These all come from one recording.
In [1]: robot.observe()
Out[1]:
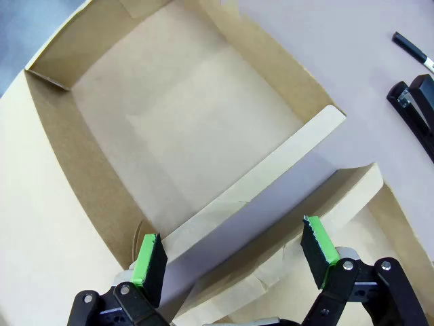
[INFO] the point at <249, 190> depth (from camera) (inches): 5.8
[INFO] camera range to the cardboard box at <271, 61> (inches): 7.5
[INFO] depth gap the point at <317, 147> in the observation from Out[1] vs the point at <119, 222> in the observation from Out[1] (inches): 1.3
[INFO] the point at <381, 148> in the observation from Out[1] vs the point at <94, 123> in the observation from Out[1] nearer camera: point at <381, 148> in the observation from Out[1]
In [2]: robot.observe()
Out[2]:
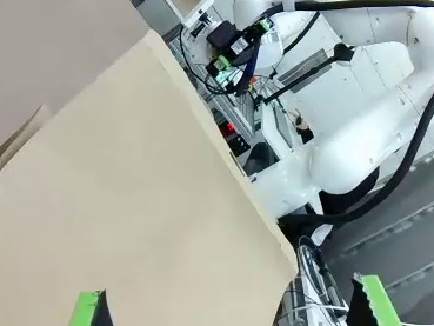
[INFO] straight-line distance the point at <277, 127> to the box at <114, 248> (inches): 83.4
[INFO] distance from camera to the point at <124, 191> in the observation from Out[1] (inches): 9.5
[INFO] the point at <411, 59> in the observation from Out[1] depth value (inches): 8.6
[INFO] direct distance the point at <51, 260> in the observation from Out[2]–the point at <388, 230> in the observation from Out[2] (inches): 131.5
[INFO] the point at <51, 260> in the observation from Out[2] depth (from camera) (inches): 8.2
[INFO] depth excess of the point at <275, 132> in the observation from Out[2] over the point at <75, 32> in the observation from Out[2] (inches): 64.4
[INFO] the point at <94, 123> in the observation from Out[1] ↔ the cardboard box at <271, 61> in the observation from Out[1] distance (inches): 8.1
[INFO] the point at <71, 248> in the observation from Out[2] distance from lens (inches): 8.6
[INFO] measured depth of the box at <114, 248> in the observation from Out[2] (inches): 9.4
